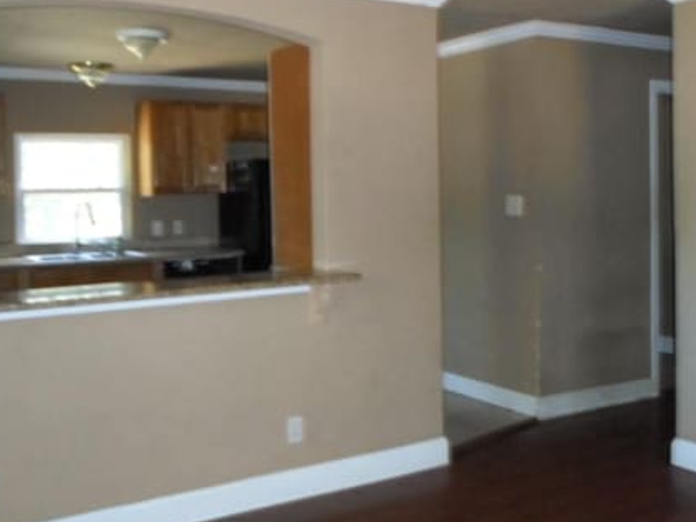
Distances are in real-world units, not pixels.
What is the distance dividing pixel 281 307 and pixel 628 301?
105 inches

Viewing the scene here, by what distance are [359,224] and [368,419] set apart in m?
0.92

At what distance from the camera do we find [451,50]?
539 cm

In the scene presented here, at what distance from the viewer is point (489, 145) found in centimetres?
525

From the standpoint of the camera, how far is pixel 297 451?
12.5 ft

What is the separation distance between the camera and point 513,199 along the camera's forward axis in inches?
202

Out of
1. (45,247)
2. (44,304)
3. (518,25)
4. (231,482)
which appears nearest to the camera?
(44,304)

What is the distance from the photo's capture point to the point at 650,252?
547 cm

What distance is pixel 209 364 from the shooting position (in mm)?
3548

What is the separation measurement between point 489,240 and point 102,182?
124 inches

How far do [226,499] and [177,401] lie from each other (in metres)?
0.49

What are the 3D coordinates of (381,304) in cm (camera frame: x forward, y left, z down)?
(400, -16, 20)

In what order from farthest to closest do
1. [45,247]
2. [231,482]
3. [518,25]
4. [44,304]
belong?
[45,247] → [518,25] → [231,482] → [44,304]

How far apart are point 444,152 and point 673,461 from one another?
7.72 feet

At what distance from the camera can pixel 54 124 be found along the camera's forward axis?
6.31 metres

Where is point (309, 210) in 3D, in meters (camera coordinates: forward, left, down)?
(3.90, 0.18, -0.23)

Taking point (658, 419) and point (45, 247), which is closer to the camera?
point (658, 419)

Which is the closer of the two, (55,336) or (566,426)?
(55,336)

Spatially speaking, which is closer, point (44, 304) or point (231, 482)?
point (44, 304)

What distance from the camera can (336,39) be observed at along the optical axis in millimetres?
3767

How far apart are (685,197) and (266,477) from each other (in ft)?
7.85

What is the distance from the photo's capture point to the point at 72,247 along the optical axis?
21.0ft

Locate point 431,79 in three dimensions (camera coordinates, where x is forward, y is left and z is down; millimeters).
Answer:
(4085, -409, -893)
